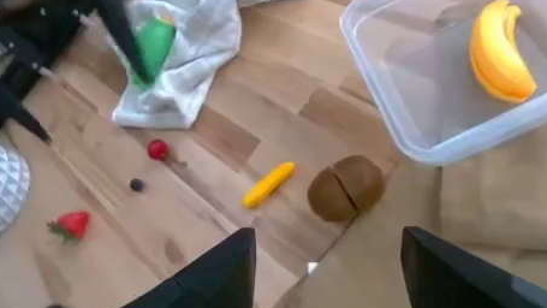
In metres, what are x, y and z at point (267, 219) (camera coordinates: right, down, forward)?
(-0.005, 0.066, 0.389)

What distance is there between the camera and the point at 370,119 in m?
0.38

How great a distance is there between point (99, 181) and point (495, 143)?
458mm

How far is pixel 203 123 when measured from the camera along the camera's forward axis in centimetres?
47.4

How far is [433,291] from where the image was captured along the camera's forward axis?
82 mm

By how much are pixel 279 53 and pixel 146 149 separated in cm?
20.4

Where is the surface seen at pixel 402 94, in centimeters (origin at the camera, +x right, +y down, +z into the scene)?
(12.5, -5.8, 37.6)

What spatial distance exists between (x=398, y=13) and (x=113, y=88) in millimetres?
400

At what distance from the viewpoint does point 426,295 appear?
0.282 feet

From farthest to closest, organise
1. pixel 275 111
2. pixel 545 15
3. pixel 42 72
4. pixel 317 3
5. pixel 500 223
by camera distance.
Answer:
pixel 42 72 → pixel 317 3 → pixel 275 111 → pixel 545 15 → pixel 500 223

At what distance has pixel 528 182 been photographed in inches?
11.76

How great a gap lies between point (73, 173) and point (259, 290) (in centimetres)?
33.2

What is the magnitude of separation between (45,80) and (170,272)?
0.44 m

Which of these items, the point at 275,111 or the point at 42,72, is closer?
the point at 275,111

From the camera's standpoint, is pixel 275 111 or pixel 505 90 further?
pixel 275 111

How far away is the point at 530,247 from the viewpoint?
27.7 centimetres

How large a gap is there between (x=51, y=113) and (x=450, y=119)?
1.891 feet

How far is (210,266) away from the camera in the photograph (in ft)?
0.26

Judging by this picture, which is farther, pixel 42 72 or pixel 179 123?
pixel 42 72

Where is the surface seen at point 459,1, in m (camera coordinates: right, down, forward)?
(0.185, -0.151, 0.384)

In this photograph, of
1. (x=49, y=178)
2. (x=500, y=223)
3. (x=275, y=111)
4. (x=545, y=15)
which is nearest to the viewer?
(x=500, y=223)

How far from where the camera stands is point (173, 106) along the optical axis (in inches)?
18.54

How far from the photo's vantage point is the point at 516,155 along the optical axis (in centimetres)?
31.0
